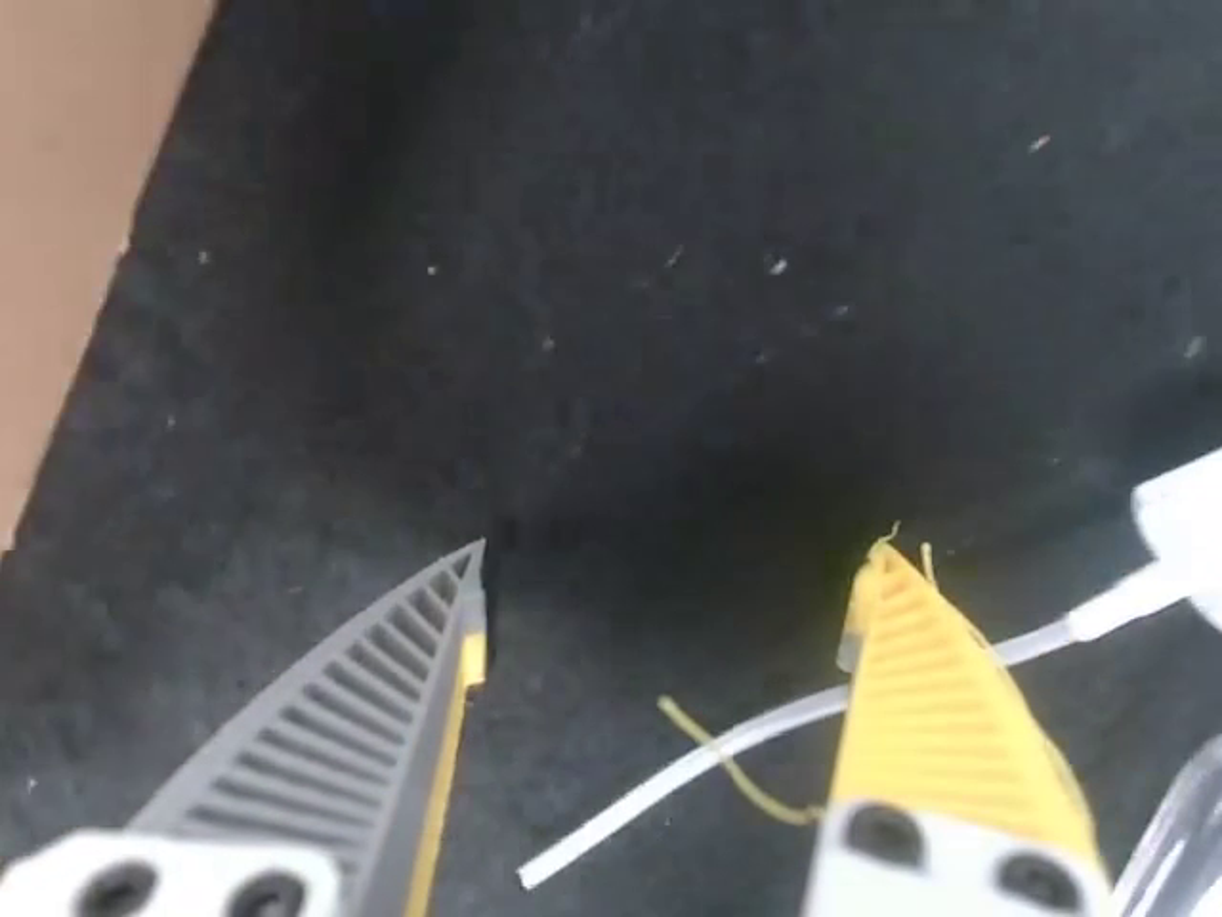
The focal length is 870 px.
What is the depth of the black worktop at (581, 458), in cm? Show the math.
Real size ≈ 16.6 cm
Edge pixels: (48, 458), (1198, 458)
Size in pixels = 1198 - 48 = 1150 px
Depth = focal length × real size / size in pixels = 870 × 16.6 / 1150 = 12.6 cm
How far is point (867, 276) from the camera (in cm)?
11.7
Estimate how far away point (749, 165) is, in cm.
11.4
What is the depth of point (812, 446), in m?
0.12
